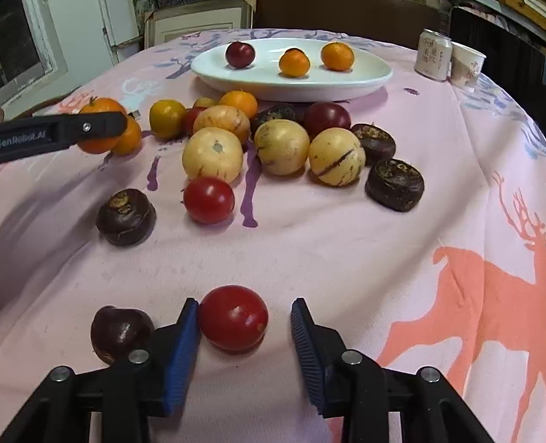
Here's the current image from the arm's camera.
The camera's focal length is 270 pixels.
Camera distance of the red tomato near (234, 318)? [mm] Just the number.
103
How far from the camera would you say the point at (110, 100) is? [mm] Just the number.
162
How far back from the point at (139, 351) is the point at (241, 32) along the optical axis? [mm] Just the number.
494
Seen from the camera, which is farther off, the point at (132, 40) or the point at (186, 168)?
point at (132, 40)
